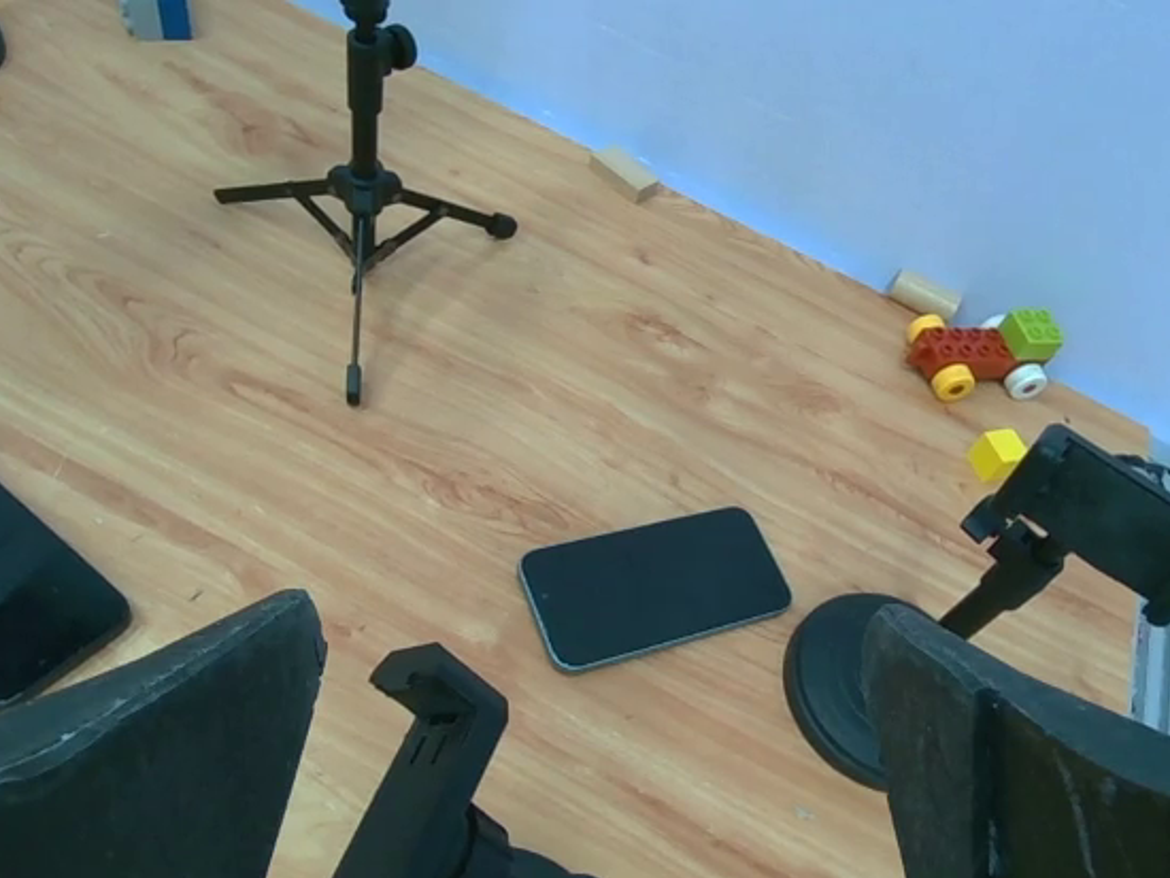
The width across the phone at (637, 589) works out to 3 inches.
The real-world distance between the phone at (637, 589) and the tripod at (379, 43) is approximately 12 inches.
